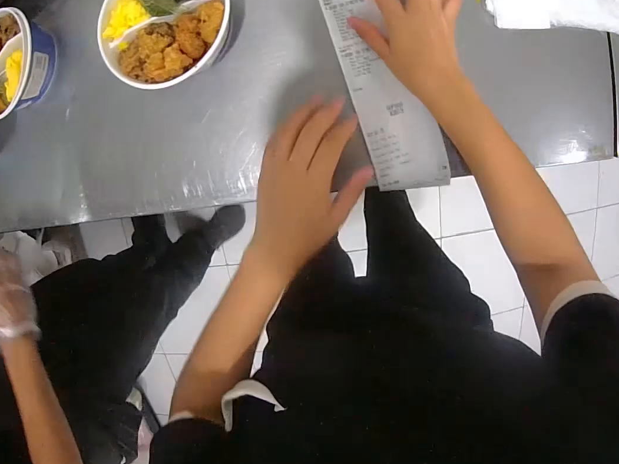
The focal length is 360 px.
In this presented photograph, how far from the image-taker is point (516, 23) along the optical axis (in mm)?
298

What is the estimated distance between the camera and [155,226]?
3.935 feet

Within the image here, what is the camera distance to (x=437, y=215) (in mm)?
1272

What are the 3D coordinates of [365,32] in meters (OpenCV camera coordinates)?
(0.051, -0.194, 0.313)

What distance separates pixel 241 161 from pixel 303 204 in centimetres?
10.7

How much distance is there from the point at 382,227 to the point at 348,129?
537 mm

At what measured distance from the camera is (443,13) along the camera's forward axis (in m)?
0.275

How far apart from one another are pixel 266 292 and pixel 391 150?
18.5 centimetres

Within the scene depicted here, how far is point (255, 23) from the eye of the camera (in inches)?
12.65

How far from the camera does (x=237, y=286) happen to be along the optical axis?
1.047ft

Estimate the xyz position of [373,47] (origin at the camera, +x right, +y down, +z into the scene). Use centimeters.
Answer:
(5.9, -17.8, 31.3)

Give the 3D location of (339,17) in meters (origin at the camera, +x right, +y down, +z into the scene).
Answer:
(0.026, -0.215, 0.317)

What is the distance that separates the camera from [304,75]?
34.1 centimetres

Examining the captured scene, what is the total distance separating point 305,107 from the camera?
301 millimetres

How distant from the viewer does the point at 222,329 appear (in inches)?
12.69
